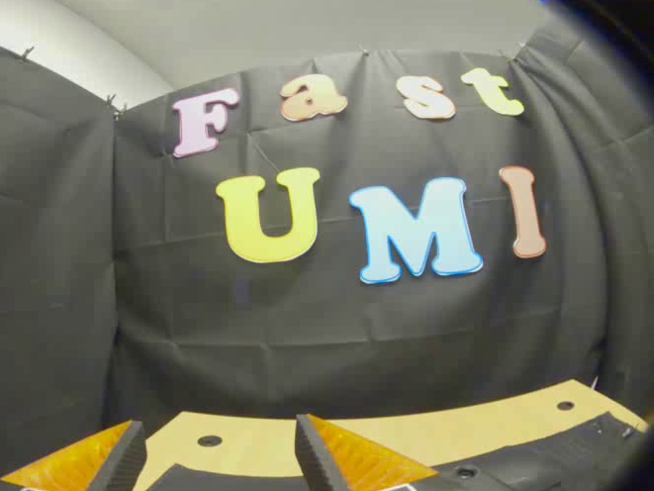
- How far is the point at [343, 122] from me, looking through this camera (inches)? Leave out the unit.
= 44.6
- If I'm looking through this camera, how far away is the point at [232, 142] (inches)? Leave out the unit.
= 46.8
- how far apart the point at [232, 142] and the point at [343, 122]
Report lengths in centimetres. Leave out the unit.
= 45.7
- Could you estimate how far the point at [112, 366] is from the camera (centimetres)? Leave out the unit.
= 106.9
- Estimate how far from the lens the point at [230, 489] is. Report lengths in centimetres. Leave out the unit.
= 40.7
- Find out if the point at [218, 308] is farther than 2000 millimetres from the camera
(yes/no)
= No
